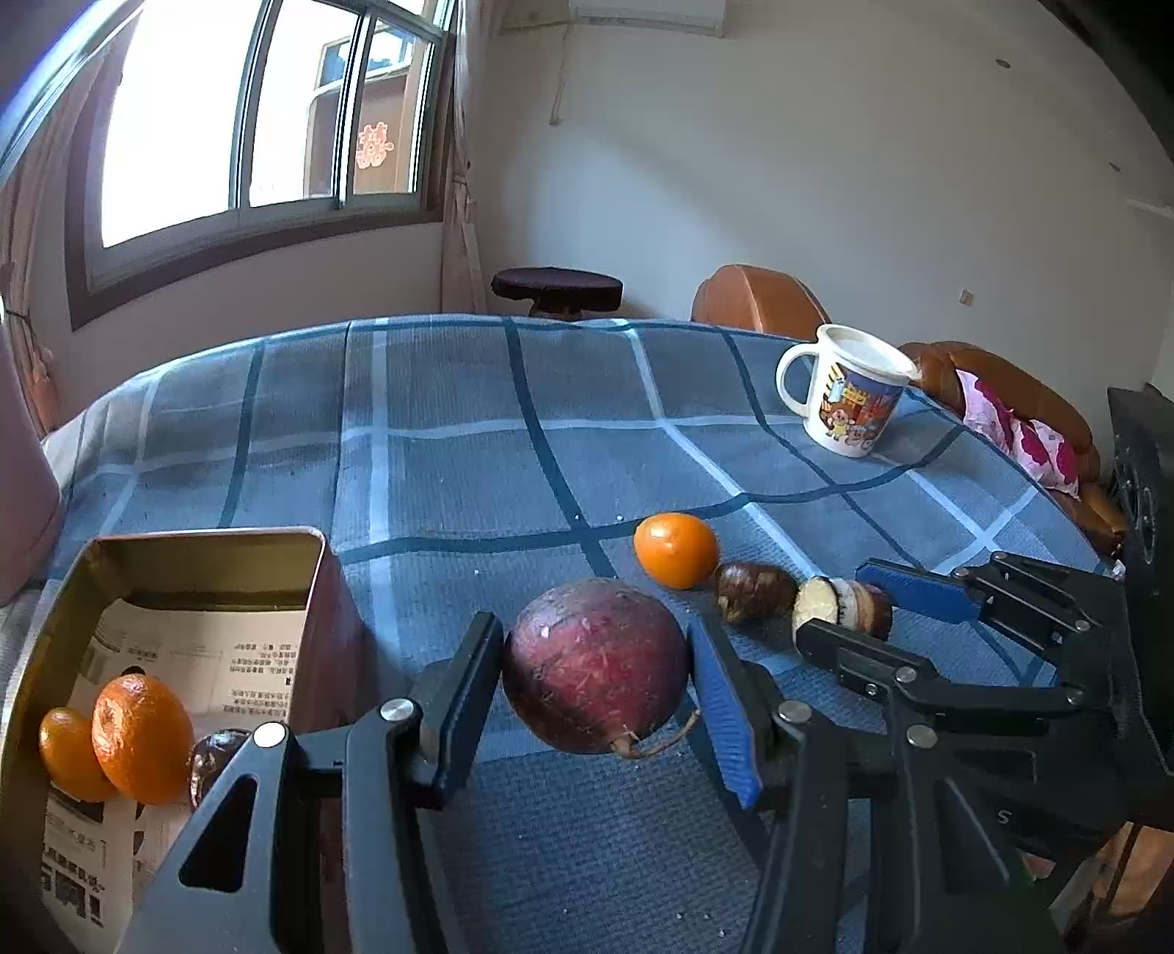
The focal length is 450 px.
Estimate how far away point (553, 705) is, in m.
0.100
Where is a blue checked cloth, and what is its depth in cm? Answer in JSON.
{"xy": [475, 465], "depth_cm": 26.4}
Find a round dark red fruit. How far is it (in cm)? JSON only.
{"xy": [596, 657], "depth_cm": 10.0}
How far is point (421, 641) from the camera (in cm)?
16.6
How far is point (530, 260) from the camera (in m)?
2.257
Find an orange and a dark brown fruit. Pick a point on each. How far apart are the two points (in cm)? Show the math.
Orange: pixel (679, 555), depth ≈ 19.6 cm
Dark brown fruit: pixel (752, 591), depth ≈ 17.8 cm
Gap across the image ≈ 3.2 cm
Depth gap = 19.6 - 17.8 = 1.8 cm
Distance = sqrt(gap across the image^2 + depth gap^2) = sqrt(3.2^2 + 1.8^2) = 3.7 cm
